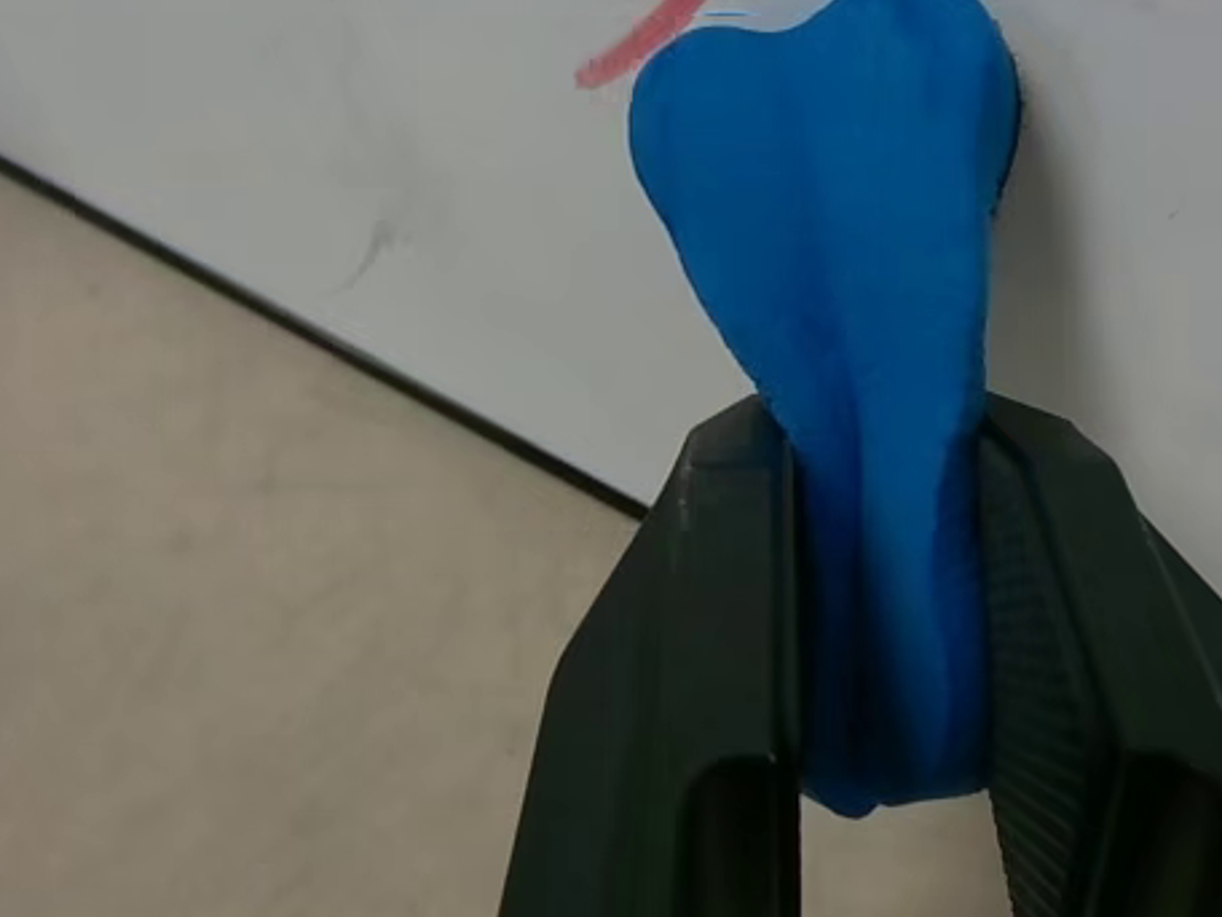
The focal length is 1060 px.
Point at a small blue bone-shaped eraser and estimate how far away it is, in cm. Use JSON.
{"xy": [824, 162], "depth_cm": 9.0}
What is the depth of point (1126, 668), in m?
0.063
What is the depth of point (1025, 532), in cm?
7.2
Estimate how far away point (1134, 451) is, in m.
0.116
